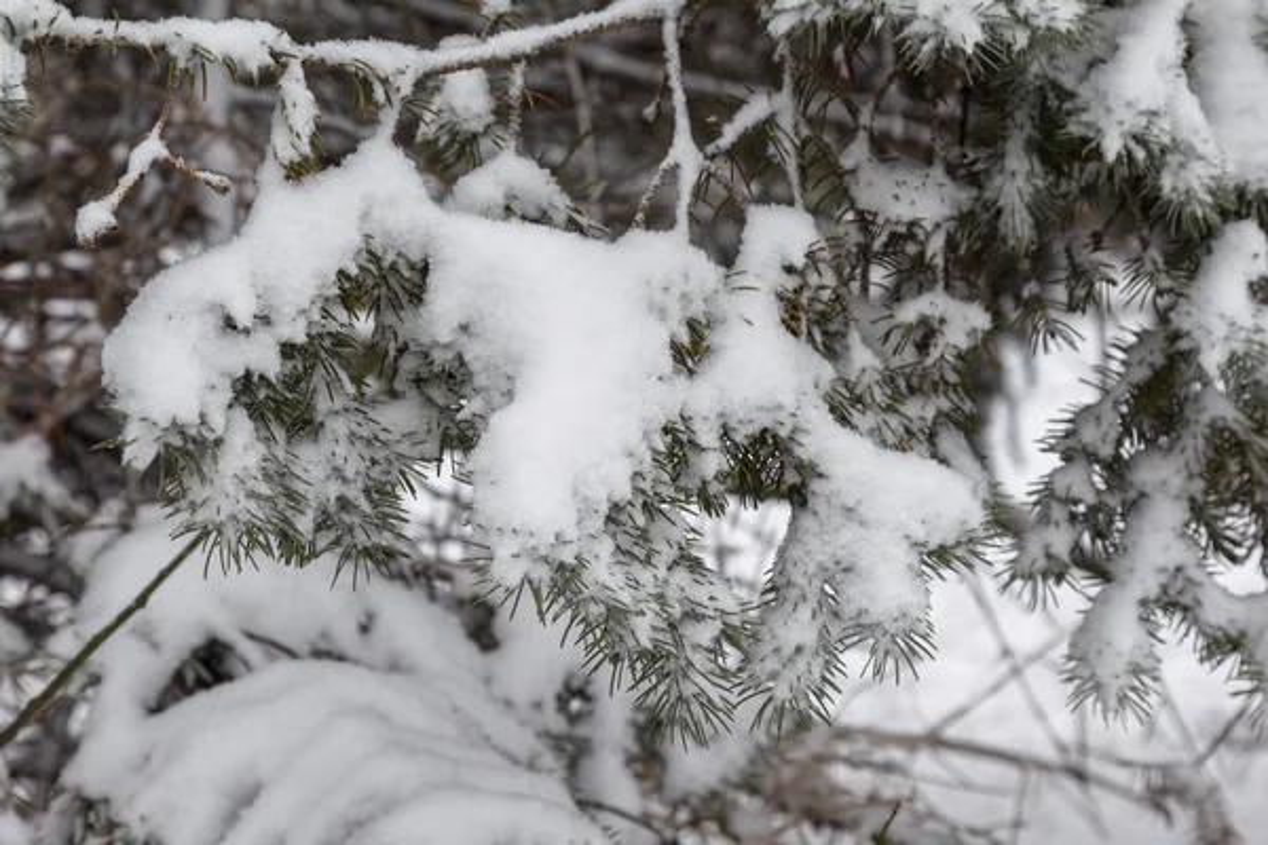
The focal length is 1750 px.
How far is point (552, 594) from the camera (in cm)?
107.9
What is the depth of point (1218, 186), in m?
1.238
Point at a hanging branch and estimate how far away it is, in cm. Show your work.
Pixel: (134, 174)
Edge pixels: (77, 233), (170, 153)
Size in pixels = √((170 − 77)² + (233 − 153)²) = 123 px
Physical size ≈ 7.5 cm
Depth = focal length × physical size / size in pixels = 1750 × 7.5 / 123 = 106.7 cm
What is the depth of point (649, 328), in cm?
114.1
